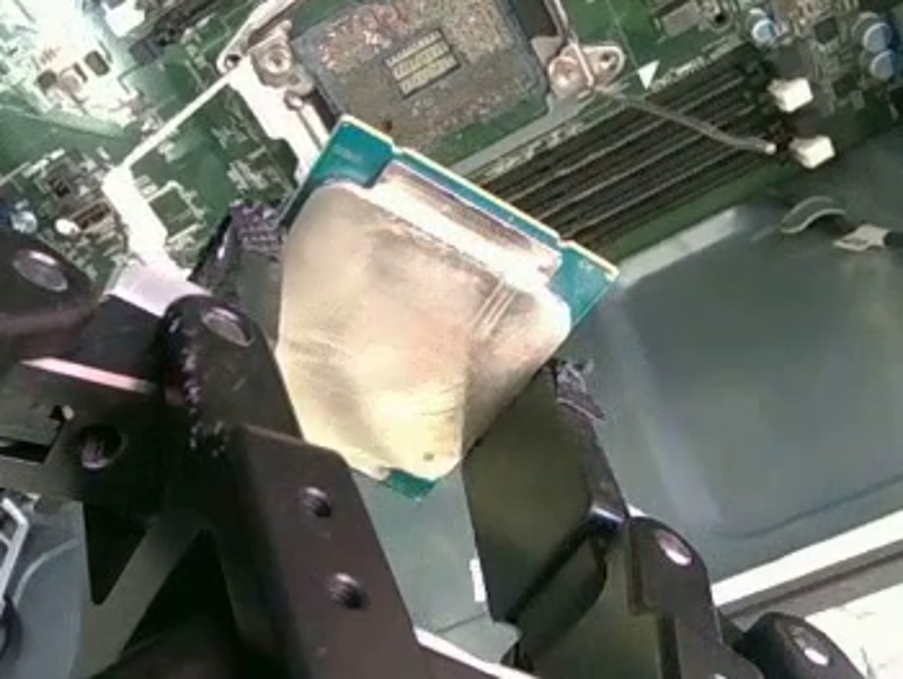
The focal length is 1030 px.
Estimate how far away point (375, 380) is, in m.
0.151
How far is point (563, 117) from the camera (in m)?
0.305
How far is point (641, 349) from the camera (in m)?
0.302
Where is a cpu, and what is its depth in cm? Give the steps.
Pixel: (414, 339)
Edge pixels: (282, 248), (520, 388)
Apparent size = √((520 − 282)² + (388 − 248)²) = 276 px
Real size ≈ 4.1 cm
Depth = focal length × real size ÷ apparent size = 1030 × 4.1 ÷ 276 = 15.3 cm
